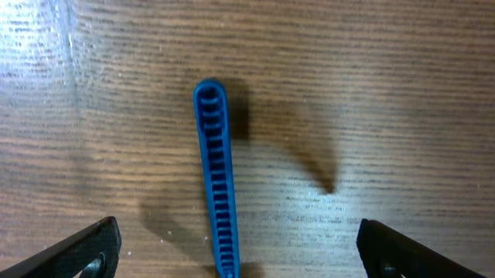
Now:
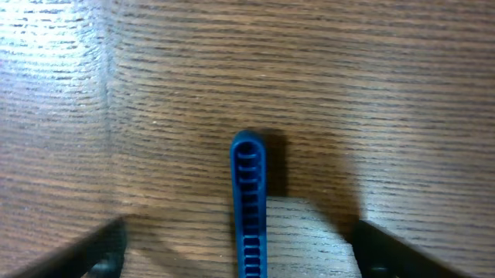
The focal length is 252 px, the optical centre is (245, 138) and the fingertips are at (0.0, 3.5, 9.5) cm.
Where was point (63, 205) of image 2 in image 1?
[34, 164]
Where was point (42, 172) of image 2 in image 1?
[8, 130]
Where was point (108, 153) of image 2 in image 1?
[76, 108]
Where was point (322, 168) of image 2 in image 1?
[284, 116]
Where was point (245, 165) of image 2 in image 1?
[208, 111]
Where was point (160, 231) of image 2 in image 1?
[133, 185]
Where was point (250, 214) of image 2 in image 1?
[217, 159]
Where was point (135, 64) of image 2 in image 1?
[96, 14]
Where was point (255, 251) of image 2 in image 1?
[224, 195]
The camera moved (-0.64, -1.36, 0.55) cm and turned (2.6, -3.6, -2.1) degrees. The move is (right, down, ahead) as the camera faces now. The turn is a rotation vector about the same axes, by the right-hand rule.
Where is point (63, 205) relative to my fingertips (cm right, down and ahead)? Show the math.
In image 1: (34, 164)
Lens distortion: small
Corrected for the turn = (34, 164) rotated by (-2.6, 3.6, 2.1) degrees = (58, 167)
Parallax in y = 167 - 205 = -38 px
Pixels from centre = 167 - 138 = 29 px
Depth = (focal length * move down - pixels from centre * move ahead) / parallax = (252 * (-1.36) - 29 * 0.55) / (-38) = (-342.72 - 15.95) / (-38) = -358.67 / (-38) = 9.4 cm
Right of the camera = (x - centre x) * depth / focal length = (63 - 245) * 9.4 / 252 = -6.8 cm
Down from the camera = (y - centre y) * depth / focal length = (205 - 138) * 9.4 / 252 = 2.5 cm
Offset = (right, down, depth) - fingertips = (-6.8, 2.5, 9.4) - (0.0, 3.5, 9.5) = (-6.8, -1.0, -0.1) cm
Is that point where the fingertips would close? no
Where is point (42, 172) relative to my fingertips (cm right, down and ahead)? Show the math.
In image 1: (8, 130)
Lens distortion: small
Corrected for the turn = (8, 130) rotated by (-2.6, 3.6, 2.1) degrees = (37, 134)
Parallax in y = 134 - 172 = -38 px
Pixels from centre = 134 - 138 = -4 px
Depth = (focal length * move down - pixels from centre * move ahead) / parallax = (252 * (-1.36) - (-4) * 0.55) / (-38) = (-342.72 - (-2.2)) / (-38) = -340.52 / (-38) = 9.0 cm
Right of the camera = (x - centre x) * depth / focal length = (42 - 245) * 9.0 / 252 = -7.2 cm
Down from the camera = (y - centre y) * depth / focal length = (172 - 138) * 9.0 / 252 = 1.2 cm
Offset = (right, down, depth) - fingertips = (-7.2, 1.2, 9.0) - (0.0, 3.5, 9.5) = (-7.2, -2.3, -0.5) cm
Is that point where the fingertips would close? no
